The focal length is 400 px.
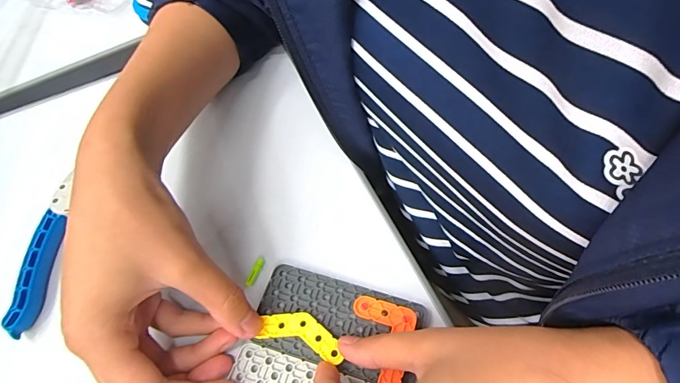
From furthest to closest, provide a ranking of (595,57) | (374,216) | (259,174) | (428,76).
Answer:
(259,174) > (374,216) > (428,76) > (595,57)

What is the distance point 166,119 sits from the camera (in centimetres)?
24.8

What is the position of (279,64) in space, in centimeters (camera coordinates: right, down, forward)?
(-5.1, -10.9, 35.3)

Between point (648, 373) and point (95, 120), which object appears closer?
point (648, 373)

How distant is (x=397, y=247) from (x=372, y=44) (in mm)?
134

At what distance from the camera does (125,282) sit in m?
0.197

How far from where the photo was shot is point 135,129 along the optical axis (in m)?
0.226

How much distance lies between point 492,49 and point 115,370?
0.689ft

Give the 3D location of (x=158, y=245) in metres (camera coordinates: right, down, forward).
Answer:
(-0.088, 0.026, 0.202)

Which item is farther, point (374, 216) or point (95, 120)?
point (374, 216)

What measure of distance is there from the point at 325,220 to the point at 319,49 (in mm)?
126

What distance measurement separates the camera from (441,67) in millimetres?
152

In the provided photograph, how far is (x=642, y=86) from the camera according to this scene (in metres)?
0.095

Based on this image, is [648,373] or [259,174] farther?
[259,174]

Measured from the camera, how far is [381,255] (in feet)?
0.857

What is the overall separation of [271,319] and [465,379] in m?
0.125

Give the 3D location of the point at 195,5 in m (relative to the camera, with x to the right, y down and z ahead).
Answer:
(-0.101, -0.131, 0.293)

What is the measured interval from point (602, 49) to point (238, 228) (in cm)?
23.6

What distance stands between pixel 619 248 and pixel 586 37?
0.058 m

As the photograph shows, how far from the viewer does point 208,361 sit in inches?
9.09

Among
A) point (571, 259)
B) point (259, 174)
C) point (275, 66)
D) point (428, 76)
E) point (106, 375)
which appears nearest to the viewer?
point (571, 259)

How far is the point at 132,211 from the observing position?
203mm

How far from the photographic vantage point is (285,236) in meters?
0.279
